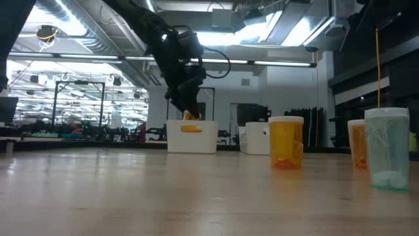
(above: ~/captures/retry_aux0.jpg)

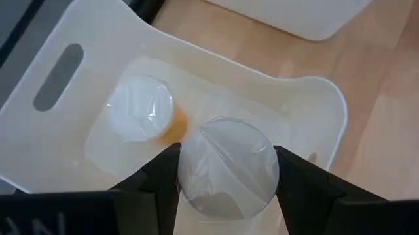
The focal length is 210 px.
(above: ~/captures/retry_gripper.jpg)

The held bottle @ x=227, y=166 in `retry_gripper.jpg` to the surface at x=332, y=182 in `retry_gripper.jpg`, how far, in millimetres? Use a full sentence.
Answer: distance from the held bottle @ x=227, y=166 in `retry_gripper.jpg` to the surface at x=332, y=182 in `retry_gripper.jpg` is roughly 39 millimetres
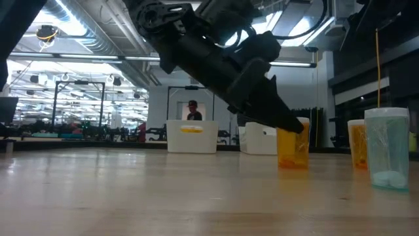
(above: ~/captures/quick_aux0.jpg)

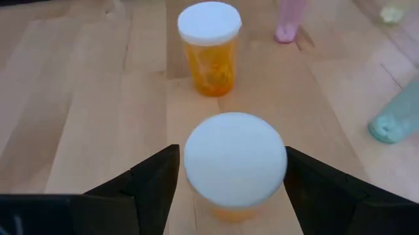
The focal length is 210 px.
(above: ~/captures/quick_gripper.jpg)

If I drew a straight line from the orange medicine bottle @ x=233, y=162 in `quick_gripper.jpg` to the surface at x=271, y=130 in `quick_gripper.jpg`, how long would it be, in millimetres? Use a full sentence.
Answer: Measured in 3D, the distance from the orange medicine bottle @ x=233, y=162 in `quick_gripper.jpg` to the surface at x=271, y=130 in `quick_gripper.jpg` is 23 millimetres.
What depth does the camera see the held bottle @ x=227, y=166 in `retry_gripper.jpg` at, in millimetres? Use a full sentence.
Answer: The distance from the camera to the held bottle @ x=227, y=166 in `retry_gripper.jpg` is 90 millimetres.
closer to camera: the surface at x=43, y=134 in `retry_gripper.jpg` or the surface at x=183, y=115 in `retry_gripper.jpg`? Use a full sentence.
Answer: In the comparison between the surface at x=43, y=134 in `retry_gripper.jpg` and the surface at x=183, y=115 in `retry_gripper.jpg`, the closer to the camera is the surface at x=43, y=134 in `retry_gripper.jpg`.
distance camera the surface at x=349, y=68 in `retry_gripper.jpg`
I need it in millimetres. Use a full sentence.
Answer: The surface at x=349, y=68 in `retry_gripper.jpg` is at a depth of 206 millimetres.
